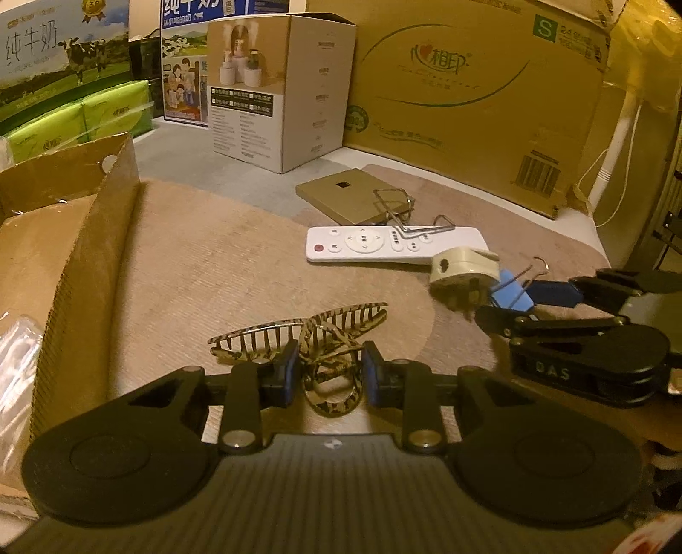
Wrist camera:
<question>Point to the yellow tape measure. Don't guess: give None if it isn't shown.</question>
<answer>None</answer>
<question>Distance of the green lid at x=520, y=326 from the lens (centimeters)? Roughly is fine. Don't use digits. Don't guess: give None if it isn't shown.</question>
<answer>None</answer>
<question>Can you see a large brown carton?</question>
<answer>yes</answer>
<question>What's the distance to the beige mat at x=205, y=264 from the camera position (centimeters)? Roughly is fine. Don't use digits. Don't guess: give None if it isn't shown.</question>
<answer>twenty-two centimetres</answer>
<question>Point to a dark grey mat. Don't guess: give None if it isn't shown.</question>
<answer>None</answer>
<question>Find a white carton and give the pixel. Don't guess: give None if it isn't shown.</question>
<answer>x=281, y=89</answer>
